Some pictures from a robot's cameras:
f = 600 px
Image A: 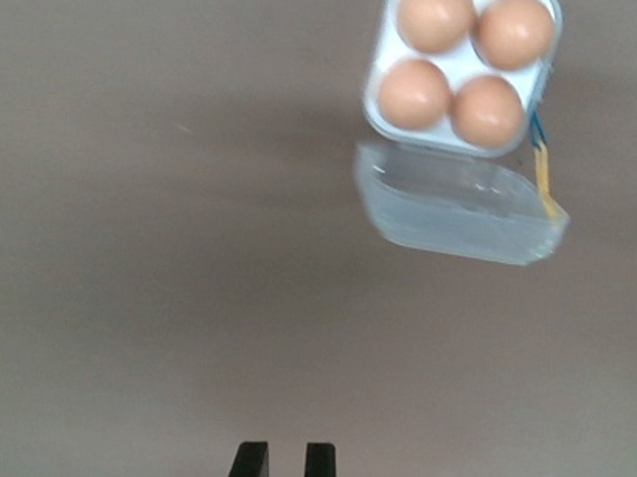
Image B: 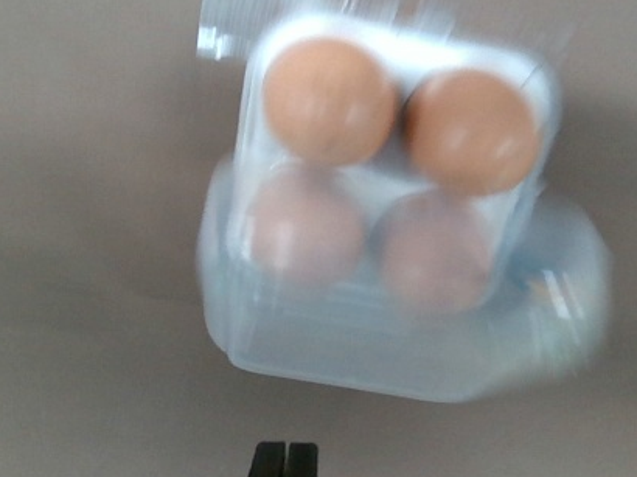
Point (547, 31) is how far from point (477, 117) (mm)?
67 mm.
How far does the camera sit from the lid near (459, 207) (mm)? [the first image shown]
421 mm.
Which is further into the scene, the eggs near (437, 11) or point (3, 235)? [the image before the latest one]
Point (3, 235).
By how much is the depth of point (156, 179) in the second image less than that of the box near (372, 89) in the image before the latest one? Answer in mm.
126 mm.
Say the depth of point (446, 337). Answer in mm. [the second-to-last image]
481 mm.
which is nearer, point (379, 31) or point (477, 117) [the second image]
Point (477, 117).
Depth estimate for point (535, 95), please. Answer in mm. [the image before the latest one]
380 mm.
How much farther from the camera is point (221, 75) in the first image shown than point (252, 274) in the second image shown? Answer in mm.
157 mm.
